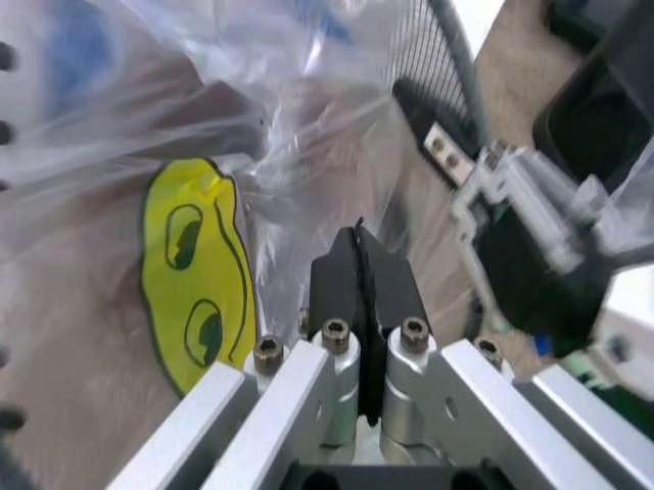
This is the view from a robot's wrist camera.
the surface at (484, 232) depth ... 16 centimeters
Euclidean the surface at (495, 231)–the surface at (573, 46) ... 103 centimeters
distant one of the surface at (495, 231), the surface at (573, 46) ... The surface at (573, 46)
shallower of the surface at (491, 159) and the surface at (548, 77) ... The surface at (491, 159)
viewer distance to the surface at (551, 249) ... 13 centimeters
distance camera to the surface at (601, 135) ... 59 centimeters
